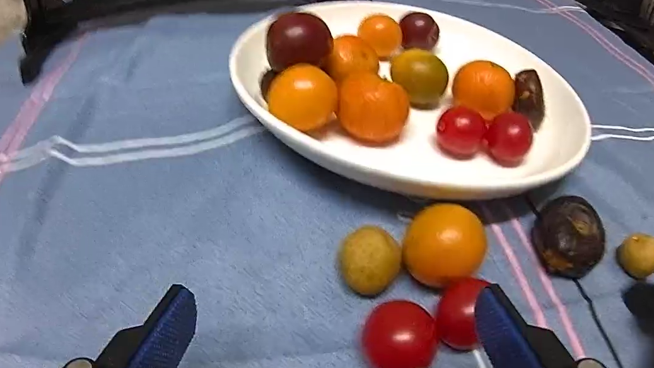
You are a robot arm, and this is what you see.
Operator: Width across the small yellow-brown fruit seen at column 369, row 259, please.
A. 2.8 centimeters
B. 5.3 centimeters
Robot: A
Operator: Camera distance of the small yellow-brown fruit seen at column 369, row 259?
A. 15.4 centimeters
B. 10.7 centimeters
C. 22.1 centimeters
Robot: A
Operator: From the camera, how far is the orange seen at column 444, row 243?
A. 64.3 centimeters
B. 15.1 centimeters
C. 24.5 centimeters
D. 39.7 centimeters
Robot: B
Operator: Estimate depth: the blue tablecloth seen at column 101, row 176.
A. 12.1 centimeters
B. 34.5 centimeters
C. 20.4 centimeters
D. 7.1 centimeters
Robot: C
